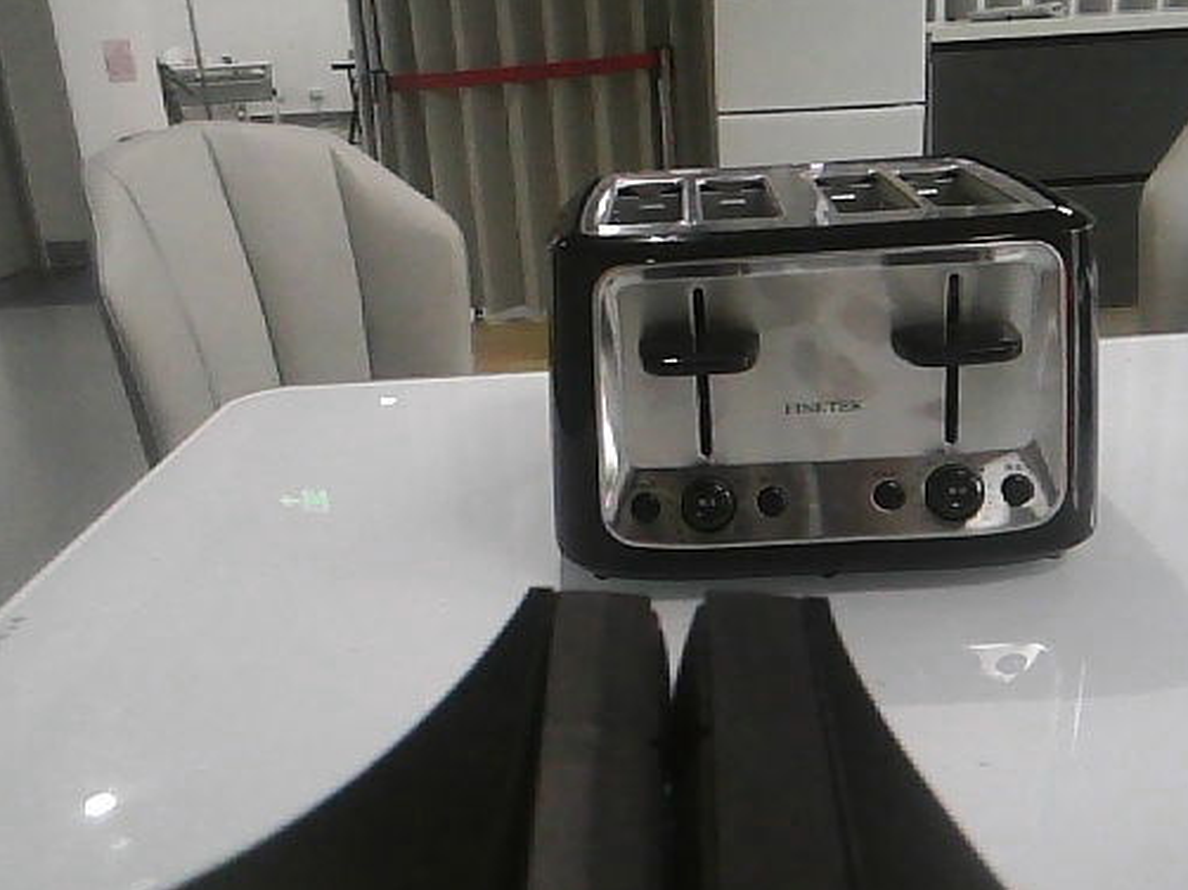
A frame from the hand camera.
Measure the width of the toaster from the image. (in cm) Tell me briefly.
Width-wise, the toaster comes in at 24.6 cm.
